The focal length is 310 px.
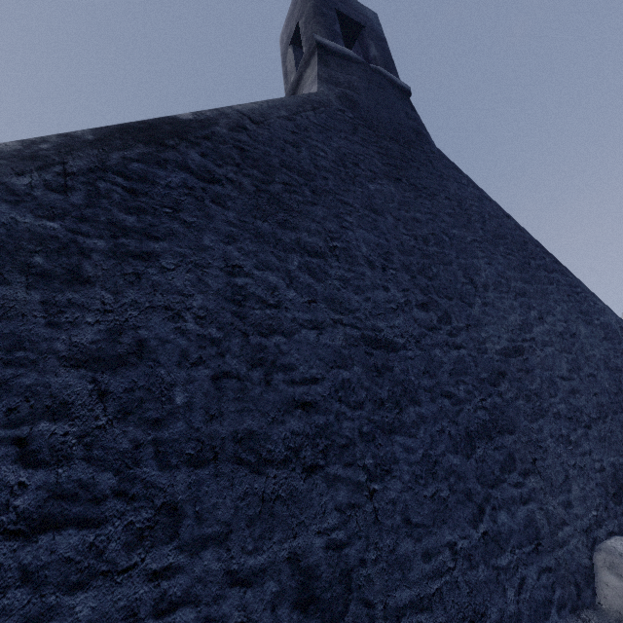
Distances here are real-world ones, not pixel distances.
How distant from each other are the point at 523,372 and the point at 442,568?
2.15m

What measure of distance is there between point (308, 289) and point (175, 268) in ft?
3.12

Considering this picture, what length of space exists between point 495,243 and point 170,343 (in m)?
4.20

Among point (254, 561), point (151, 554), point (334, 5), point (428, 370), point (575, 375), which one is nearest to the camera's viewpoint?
point (151, 554)

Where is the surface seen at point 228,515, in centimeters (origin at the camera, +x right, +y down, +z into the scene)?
(-42, 102, 156)

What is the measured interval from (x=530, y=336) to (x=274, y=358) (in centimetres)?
320

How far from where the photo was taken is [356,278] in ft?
9.02

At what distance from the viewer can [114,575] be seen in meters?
1.28

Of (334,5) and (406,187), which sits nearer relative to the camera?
(406,187)

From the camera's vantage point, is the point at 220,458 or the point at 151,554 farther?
the point at 220,458

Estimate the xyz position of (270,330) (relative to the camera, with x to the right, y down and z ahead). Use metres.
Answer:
(-0.28, 0.13, 2.10)

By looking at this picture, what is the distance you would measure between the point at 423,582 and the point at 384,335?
1.64 m

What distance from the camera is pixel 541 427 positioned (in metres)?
3.08

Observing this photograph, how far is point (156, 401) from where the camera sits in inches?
63.1

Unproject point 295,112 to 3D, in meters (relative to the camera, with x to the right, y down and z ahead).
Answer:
(-0.17, -2.12, 3.31)

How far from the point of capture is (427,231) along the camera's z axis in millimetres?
3646

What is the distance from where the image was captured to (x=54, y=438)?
1354 mm

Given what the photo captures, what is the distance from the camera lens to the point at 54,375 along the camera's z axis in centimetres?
144

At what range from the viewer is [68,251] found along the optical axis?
1677mm

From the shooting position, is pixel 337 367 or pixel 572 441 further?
pixel 572 441

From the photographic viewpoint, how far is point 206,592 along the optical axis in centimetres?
141

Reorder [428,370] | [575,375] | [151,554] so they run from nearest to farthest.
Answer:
1. [151,554]
2. [428,370]
3. [575,375]

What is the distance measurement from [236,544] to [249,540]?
0.23 feet
